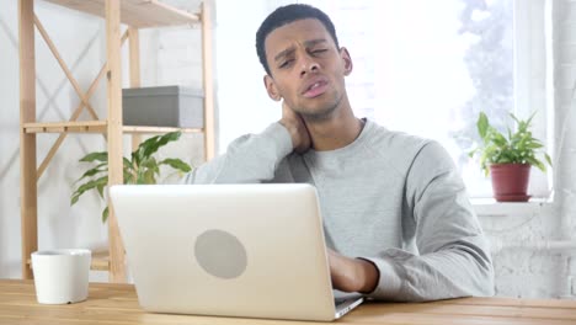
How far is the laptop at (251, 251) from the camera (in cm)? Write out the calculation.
Endpoints: (137, 299), (362, 298)
True size ≈ 31.8 cm
Size in pixels = √((362 − 137)² + (299 − 298)²) = 225 px
Focal length ≈ 750 px
Depth = focal length × true size ÷ size in pixels = 750 × 31.8 ÷ 225 = 106.0 cm
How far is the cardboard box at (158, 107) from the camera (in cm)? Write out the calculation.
Endpoints: (122, 104), (203, 107)
True size ≈ 28.6 cm
Size in pixels = √((203 − 122)² + (107 − 104)²) = 81 px
Depth = focal length × true size ÷ size in pixels = 750 × 28.6 ÷ 81 = 264.8 cm
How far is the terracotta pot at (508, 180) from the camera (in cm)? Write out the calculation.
Endpoints: (489, 167), (531, 167)
True size ≈ 14.3 cm
Size in pixels = 531 − 489 = 42 px
Depth = focal length × true size ÷ size in pixels = 750 × 14.3 ÷ 42 = 255.4 cm
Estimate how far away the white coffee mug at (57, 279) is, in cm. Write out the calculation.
Endpoints: (31, 268), (90, 268)
True size ≈ 9.9 cm
Size in pixels = 90 − 31 = 59 px
Depth = focal length × true size ÷ size in pixels = 750 × 9.9 ÷ 59 = 125.8 cm
